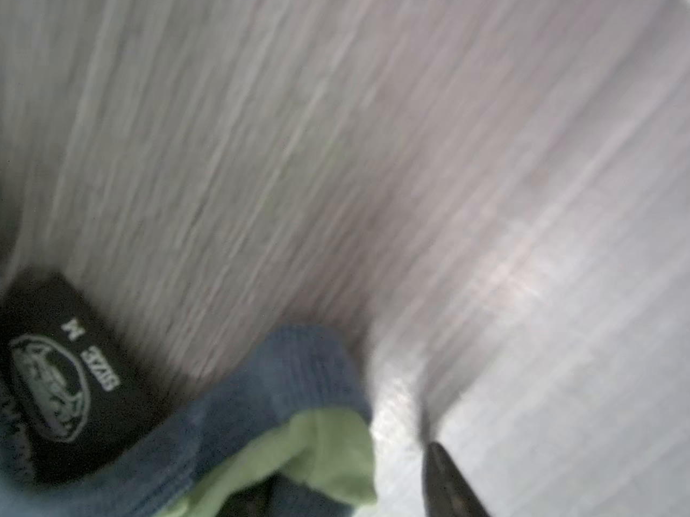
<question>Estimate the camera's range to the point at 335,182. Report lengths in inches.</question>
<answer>2.9</answer>
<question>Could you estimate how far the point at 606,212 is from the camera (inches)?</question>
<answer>2.8</answer>
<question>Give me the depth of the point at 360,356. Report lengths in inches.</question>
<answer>3.6</answer>
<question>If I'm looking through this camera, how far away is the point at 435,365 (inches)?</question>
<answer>3.5</answer>
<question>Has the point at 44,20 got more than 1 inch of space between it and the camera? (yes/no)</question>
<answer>Yes</answer>
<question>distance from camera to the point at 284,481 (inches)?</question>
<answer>3.1</answer>
